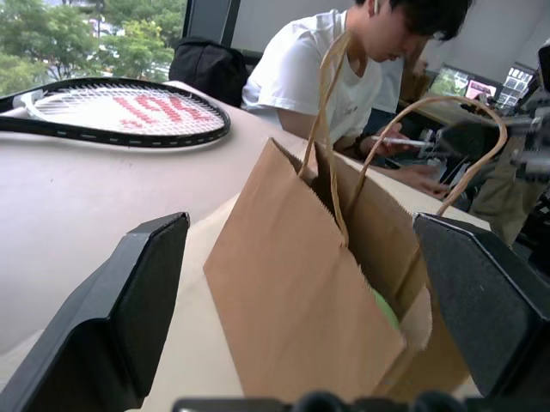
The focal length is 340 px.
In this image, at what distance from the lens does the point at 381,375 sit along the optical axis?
155 millimetres

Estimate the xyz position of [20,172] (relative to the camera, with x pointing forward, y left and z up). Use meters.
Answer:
(0.350, 0.267, 0.038)

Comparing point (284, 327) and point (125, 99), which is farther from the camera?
point (125, 99)

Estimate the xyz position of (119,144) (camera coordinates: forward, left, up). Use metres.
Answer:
(0.453, 0.210, 0.086)

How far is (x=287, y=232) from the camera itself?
23.5 centimetres

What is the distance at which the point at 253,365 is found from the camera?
0.238 metres

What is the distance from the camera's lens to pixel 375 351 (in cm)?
15.9

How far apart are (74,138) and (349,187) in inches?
14.30

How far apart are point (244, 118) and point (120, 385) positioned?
72.9 cm

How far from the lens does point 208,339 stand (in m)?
0.267

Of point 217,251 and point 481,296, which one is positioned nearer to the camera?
point 481,296

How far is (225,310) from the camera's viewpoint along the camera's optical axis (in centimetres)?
28.1

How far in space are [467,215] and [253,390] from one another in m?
0.628

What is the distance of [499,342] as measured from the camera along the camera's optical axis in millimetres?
67

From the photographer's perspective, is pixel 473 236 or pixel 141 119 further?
pixel 141 119

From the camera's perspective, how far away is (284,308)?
22.1 cm

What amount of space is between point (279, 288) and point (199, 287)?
0.354 ft
